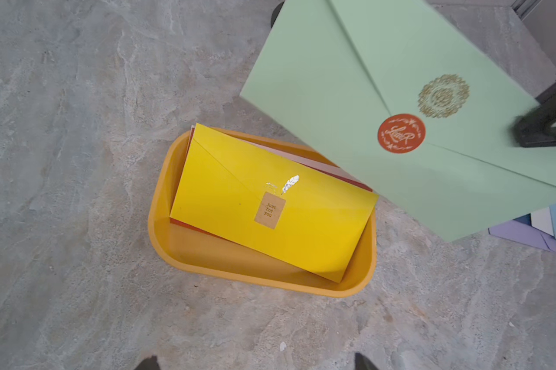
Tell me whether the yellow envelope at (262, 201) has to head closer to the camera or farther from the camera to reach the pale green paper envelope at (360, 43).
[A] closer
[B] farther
A
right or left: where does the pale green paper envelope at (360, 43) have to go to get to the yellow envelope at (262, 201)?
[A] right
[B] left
B
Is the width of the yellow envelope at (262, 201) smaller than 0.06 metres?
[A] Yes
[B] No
B
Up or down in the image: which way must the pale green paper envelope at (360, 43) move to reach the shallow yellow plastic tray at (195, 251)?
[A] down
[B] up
A
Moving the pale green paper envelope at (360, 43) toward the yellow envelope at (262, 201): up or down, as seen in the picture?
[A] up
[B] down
B
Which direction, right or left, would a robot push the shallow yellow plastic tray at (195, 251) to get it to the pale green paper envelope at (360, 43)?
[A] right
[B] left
A
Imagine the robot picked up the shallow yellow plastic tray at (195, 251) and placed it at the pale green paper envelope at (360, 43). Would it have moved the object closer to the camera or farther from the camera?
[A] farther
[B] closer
B
